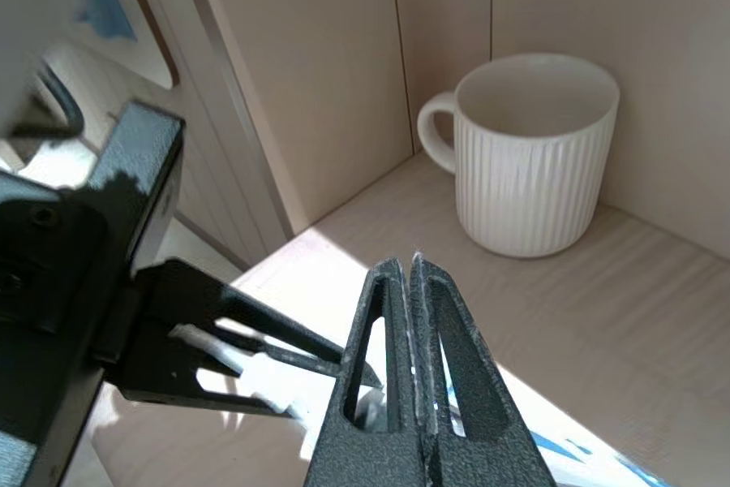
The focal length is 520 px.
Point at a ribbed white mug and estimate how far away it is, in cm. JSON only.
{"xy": [530, 151], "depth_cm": 27.5}
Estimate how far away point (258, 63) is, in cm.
30.3
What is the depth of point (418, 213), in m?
0.382
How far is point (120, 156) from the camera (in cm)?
13.2
